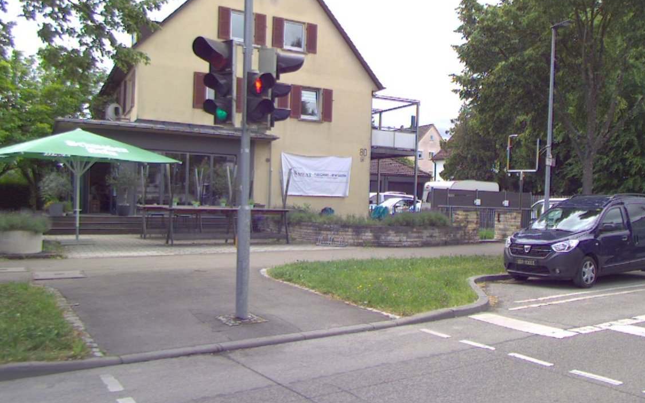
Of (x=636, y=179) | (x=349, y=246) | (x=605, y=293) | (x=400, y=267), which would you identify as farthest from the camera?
(x=636, y=179)

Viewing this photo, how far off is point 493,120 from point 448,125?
2666 cm

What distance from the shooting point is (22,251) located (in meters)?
11.8

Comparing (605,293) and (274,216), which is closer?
(605,293)

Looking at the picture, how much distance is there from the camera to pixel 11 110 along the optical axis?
2268 cm

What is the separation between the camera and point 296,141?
2397 centimetres

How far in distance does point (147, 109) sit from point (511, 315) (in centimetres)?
1709

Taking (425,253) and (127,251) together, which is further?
(425,253)

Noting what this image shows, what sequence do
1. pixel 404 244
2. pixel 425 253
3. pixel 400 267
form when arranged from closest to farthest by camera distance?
pixel 400 267
pixel 425 253
pixel 404 244

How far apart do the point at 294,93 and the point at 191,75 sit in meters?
4.31

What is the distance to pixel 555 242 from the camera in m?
10.9

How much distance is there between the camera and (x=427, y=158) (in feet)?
250

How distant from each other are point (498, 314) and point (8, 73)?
915 inches

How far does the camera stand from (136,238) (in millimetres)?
16300

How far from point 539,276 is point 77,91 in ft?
71.0

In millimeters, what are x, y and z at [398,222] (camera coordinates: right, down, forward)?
(2356, 612, 17353)

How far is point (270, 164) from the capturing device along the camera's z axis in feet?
77.1

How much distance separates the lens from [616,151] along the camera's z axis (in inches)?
1176

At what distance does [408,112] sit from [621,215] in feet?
51.6

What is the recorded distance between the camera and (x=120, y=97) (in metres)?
24.1

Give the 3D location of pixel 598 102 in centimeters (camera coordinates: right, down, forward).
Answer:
(902, -311, 1810)

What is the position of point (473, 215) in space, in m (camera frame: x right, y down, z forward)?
(5.20, 0.45, 19.27)

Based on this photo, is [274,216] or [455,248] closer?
[455,248]
